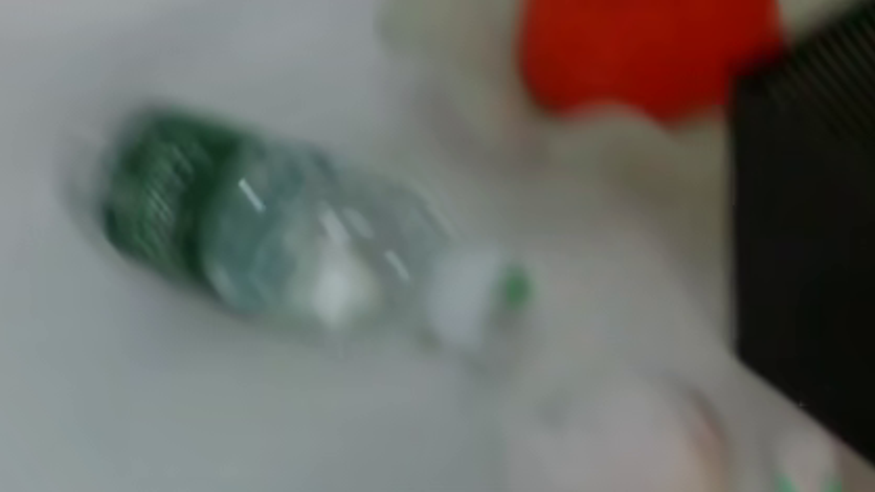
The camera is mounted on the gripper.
Question: What would you say the width of the bottle @ 302,241 is (inches)? Reply in plain English.
Answer: The estimated width of the bottle @ 302,241 is 2 inches.

